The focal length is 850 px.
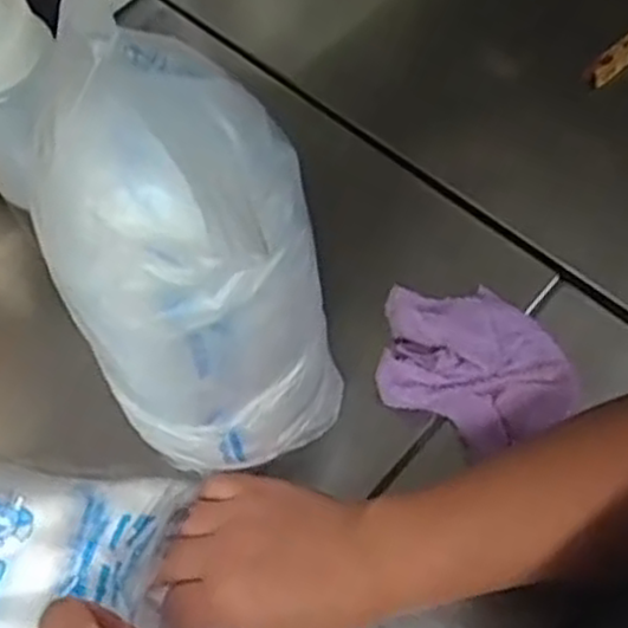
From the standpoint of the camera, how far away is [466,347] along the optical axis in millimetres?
459

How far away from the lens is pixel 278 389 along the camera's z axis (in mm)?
353

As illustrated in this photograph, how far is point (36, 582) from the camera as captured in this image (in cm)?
42.4

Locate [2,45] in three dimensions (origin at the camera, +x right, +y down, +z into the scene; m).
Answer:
(-0.136, -0.118, 0.380)

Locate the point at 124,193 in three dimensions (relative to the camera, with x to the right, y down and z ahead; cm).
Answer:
(-5.3, -3.4, 24.0)

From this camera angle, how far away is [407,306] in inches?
18.84

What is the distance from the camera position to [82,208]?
246mm

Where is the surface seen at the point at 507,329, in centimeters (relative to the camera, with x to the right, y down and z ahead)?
(10.8, 0.9, 47.2)

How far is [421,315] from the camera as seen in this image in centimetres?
47.6

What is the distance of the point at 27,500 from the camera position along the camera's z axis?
0.438 meters

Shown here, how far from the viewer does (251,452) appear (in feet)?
1.253

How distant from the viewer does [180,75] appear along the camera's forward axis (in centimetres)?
25.3

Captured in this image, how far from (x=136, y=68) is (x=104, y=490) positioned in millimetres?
264
